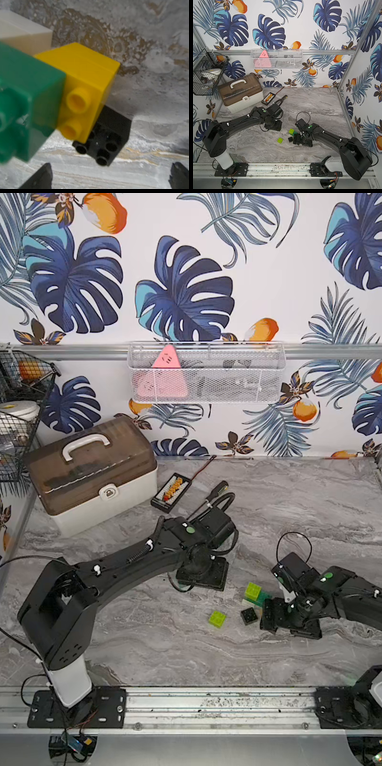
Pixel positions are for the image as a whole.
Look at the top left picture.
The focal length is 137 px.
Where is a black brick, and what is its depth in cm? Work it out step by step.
Position in the image: (106, 140)
Opposite edges: (89, 156), (120, 114)
Size in pixels = sqrt((120 - 89)^2 + (156 - 114)^2) = 52 px
True size ≈ 3.6 cm
Depth = focal length * true size / size in pixels = 137 * 3.6 / 52 = 9.5 cm
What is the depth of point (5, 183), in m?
0.20
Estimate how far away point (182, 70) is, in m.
0.08
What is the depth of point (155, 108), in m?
0.09
